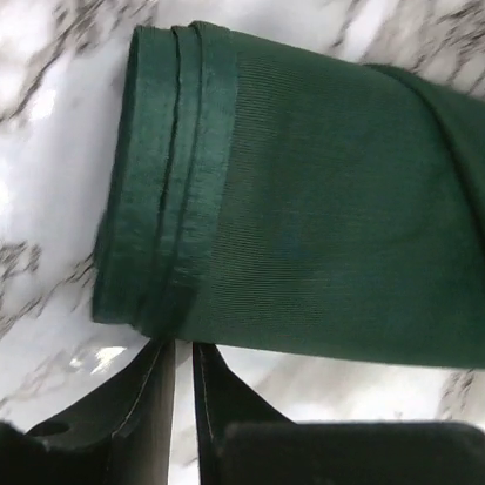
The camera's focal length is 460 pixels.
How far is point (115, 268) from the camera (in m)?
0.122
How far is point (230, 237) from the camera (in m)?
0.123
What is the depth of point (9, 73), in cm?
11.4
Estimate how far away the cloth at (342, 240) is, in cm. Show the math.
Real span ≈ 8.4 cm
Edge pixels: (329, 355), (362, 66)
Span in pixels = √((362 − 329)² + (355 − 66)²) = 291 px
Distance = focal length × real span ÷ span in pixels = 460 × 8.4 ÷ 291 = 13.3 cm
